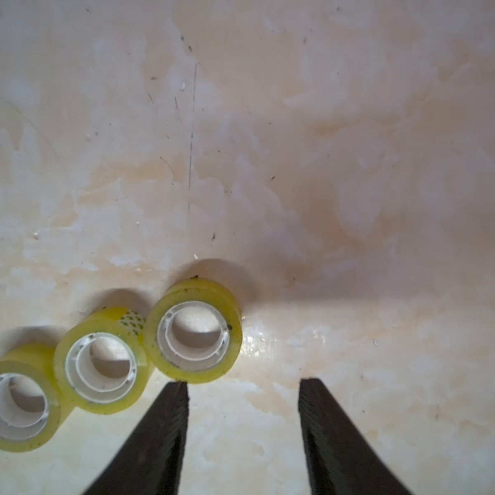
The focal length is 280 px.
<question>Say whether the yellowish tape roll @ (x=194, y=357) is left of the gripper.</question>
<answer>Yep.</answer>
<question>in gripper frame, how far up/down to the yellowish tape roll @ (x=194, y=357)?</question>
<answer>2.8 cm down.</answer>
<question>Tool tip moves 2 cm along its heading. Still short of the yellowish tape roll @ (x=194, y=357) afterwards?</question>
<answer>Yep.</answer>
